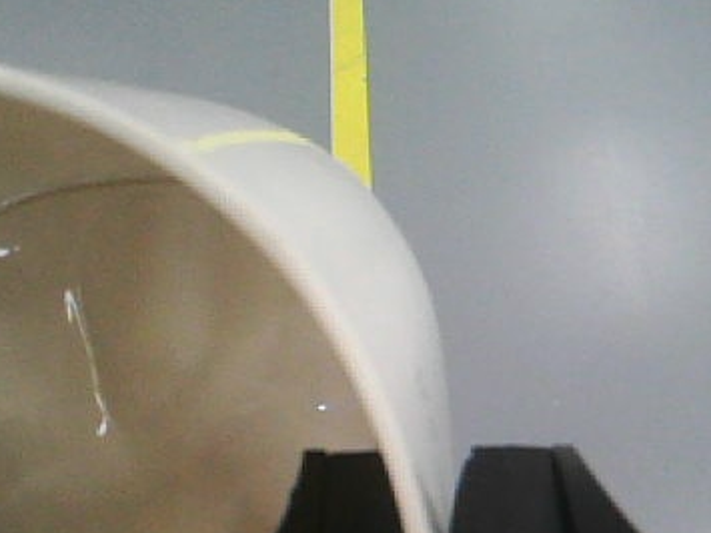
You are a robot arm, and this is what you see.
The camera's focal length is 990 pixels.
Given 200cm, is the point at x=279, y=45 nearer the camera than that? yes
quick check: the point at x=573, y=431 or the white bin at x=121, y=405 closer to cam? the white bin at x=121, y=405
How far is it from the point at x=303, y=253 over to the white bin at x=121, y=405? about 10.5cm
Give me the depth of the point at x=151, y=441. about 20.0cm
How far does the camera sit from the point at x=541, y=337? about 127.3cm
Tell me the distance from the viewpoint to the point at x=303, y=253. about 10.8cm
